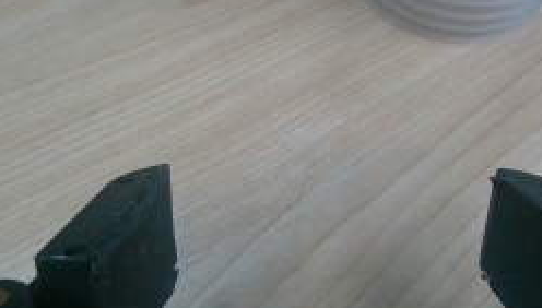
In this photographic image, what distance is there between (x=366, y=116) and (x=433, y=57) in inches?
1.41

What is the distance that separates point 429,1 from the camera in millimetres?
152

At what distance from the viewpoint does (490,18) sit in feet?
0.499

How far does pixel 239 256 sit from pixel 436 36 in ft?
0.333

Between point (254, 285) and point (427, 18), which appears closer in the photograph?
point (254, 285)

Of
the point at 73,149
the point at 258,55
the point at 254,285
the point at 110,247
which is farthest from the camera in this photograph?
the point at 258,55

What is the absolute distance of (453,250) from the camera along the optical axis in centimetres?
12.1

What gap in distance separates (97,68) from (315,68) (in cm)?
7.3

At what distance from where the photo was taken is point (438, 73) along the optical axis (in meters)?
0.156

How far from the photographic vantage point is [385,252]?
12.1 cm

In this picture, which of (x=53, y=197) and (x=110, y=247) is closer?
(x=110, y=247)

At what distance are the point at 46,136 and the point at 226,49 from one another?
0.209ft

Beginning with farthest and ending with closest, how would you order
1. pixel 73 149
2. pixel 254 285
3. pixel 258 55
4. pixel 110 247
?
pixel 258 55 > pixel 73 149 > pixel 254 285 > pixel 110 247

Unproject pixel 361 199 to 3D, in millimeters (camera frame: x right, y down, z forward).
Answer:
(25, 13, 130)

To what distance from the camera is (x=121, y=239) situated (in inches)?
2.90

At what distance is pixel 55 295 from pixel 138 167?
0.244 feet

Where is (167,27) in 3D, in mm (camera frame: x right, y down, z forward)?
(-37, -45, 172)

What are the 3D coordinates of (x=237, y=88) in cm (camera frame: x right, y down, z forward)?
(-1.1, -2.1, 15.5)

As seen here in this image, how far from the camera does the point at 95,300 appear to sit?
66 millimetres

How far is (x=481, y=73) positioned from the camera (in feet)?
0.511

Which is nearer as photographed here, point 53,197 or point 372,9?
point 53,197

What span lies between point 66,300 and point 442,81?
130 millimetres

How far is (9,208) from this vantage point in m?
0.132
